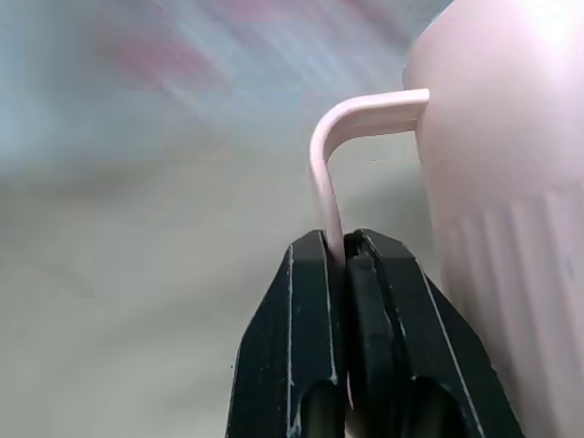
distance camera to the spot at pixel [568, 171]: 0.066 m.
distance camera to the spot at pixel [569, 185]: 0.066 m.
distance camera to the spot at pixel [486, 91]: 0.079 m.
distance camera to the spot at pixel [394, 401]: 0.061 m.
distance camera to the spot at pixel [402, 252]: 0.078 m.
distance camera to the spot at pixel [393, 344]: 0.062 m.
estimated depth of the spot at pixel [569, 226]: 0.065 m.
